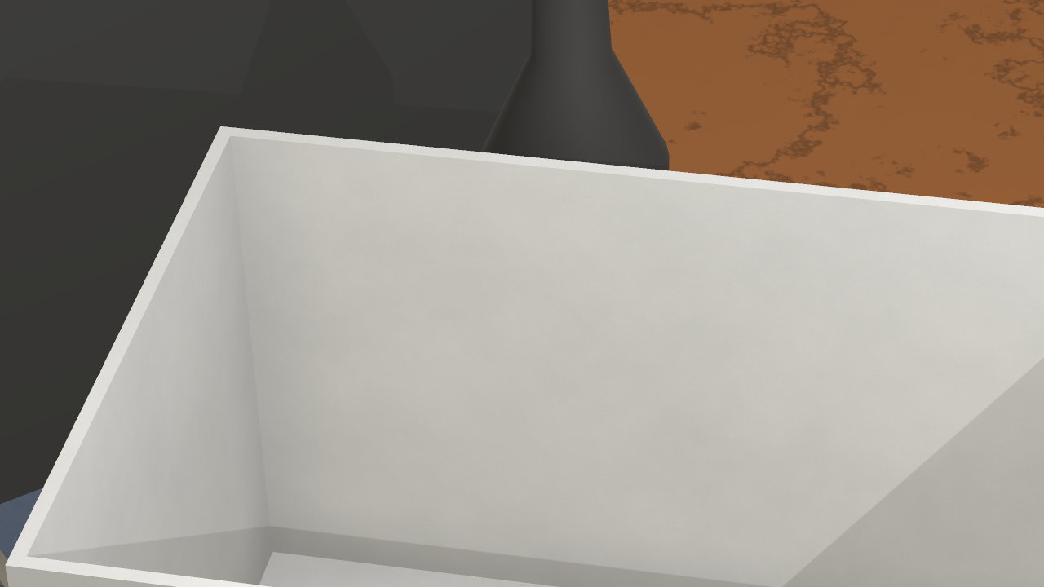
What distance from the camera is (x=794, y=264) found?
1.370 m

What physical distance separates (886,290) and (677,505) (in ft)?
0.482

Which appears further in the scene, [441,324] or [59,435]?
[59,435]

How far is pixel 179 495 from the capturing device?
137.3 centimetres

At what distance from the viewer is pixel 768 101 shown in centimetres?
321.5

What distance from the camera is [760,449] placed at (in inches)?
56.30

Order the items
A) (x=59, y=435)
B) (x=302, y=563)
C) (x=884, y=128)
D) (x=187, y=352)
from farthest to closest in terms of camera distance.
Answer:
(x=884, y=128) → (x=59, y=435) → (x=302, y=563) → (x=187, y=352)

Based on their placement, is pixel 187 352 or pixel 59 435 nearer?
pixel 187 352

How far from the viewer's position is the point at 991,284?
1356mm

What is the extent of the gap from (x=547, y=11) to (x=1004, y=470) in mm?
256

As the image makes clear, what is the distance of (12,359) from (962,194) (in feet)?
4.620

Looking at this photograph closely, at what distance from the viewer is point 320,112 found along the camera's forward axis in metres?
1.866

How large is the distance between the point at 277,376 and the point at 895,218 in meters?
0.274

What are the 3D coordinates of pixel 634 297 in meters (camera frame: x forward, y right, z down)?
(1.396, 0.044, 0.001)

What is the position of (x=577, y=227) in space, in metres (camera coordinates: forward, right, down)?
(1.381, 0.022, -0.026)

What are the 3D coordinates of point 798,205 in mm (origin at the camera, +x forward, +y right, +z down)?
(1352, 105, -34)

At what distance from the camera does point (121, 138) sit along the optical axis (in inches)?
71.16

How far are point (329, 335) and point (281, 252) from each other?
4.3 cm

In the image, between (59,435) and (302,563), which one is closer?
(302,563)

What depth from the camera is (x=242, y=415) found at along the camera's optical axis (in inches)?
57.17

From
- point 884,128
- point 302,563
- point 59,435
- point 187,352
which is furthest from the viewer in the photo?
point 884,128

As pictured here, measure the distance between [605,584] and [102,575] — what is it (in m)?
0.351

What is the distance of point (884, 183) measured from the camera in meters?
3.109
